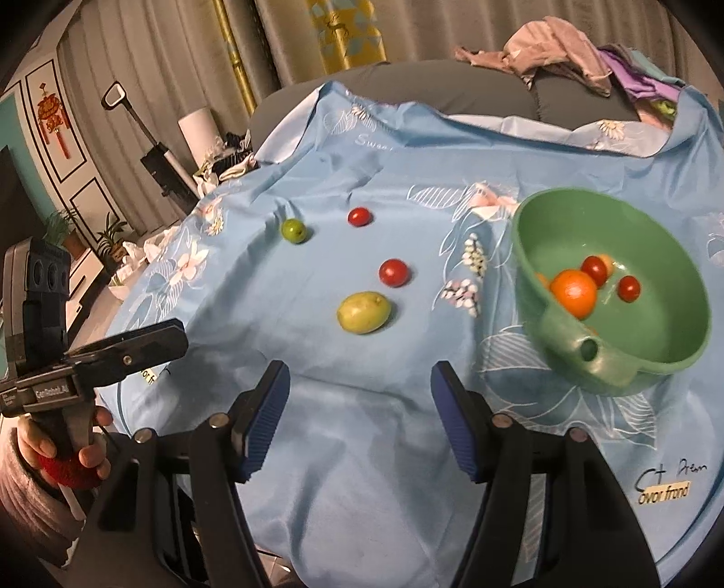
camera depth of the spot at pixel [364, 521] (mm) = 135
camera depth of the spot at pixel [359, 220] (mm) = 353
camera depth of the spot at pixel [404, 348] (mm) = 224
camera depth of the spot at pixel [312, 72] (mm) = 829
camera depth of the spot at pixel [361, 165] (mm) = 450
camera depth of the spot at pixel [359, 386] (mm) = 207
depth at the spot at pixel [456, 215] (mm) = 320
